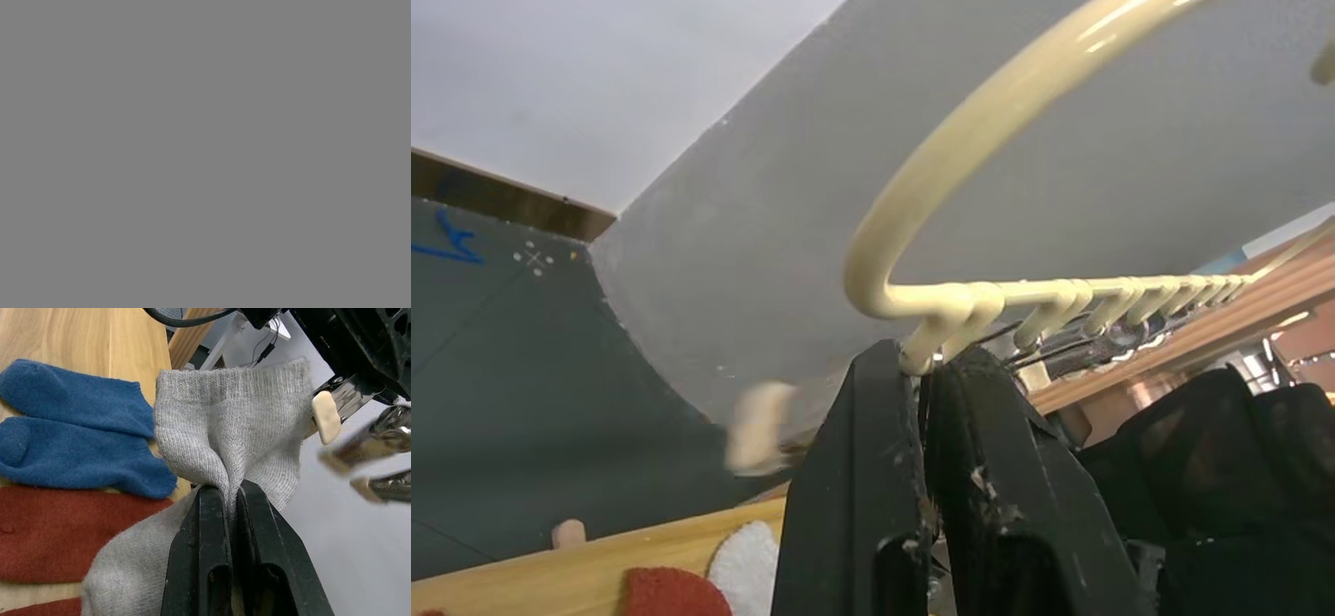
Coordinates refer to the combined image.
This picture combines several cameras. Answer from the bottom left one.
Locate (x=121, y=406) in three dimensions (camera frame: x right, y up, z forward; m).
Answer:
(-0.105, 0.067, 0.313)

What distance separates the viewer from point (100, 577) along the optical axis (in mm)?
98

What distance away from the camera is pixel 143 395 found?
35.4 centimetres

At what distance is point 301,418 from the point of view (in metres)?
0.10

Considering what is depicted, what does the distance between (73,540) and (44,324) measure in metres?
0.30

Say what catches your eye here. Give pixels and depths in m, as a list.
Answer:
- light grey sock (224, 430): 0.100 m

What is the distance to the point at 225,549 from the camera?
0.06 m

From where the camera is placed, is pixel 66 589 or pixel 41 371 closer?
pixel 66 589

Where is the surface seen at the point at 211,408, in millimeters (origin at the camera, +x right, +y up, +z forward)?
(3, 21, 104)

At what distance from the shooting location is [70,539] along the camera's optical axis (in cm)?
19.9

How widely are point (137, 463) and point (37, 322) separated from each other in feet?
0.79

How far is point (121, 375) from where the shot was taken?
1.157ft

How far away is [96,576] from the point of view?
0.10 metres

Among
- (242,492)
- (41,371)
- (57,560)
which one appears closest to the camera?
(242,492)

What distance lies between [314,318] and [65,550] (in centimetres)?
22.4

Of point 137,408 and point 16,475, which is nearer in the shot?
point 16,475

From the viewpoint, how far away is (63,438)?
0.793ft

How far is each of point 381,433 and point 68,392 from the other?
29.3 centimetres
